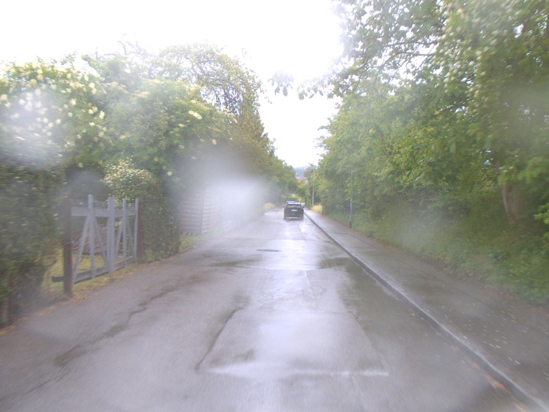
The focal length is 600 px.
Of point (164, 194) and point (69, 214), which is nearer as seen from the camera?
point (69, 214)

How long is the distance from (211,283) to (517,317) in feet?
18.6

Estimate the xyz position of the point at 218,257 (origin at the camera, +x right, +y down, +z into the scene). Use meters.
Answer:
(-1.51, 1.32, 16.33)

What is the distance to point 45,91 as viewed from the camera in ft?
49.9

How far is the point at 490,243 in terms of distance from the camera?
12.3 metres

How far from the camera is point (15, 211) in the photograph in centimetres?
710

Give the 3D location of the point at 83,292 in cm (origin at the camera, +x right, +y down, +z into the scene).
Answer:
(-306, 132, 981)

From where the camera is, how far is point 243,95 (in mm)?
32851

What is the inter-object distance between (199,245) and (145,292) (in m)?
10.4

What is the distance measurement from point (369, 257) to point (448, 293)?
21.8 ft

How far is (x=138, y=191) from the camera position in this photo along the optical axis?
1384cm

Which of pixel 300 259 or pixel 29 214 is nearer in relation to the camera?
pixel 29 214

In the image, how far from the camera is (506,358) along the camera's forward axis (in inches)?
222

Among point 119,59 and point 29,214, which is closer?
point 29,214

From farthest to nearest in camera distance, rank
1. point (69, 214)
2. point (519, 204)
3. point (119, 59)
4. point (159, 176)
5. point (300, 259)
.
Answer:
point (119, 59), point (300, 259), point (159, 176), point (519, 204), point (69, 214)

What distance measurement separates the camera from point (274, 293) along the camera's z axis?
10.4 meters

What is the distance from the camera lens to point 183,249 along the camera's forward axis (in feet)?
63.0

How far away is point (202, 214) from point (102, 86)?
8.00 metres

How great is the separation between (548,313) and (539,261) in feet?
6.56

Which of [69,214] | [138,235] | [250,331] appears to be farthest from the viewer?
[138,235]

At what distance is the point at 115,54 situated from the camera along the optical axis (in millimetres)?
15941

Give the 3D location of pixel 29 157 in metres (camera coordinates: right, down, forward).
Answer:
(-2.97, -0.56, 7.43)

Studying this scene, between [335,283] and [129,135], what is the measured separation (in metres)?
6.34
